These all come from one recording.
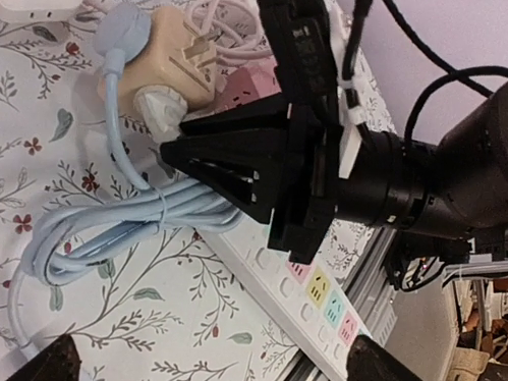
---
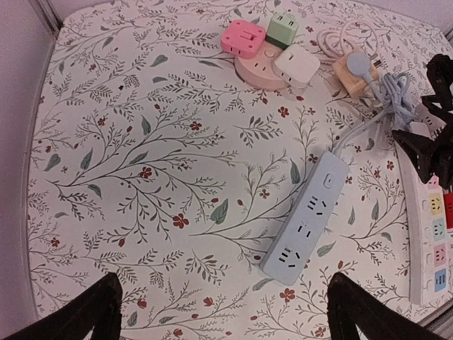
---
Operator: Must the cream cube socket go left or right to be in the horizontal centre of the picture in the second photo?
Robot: Left.
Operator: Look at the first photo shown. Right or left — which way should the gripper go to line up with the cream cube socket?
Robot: Left.
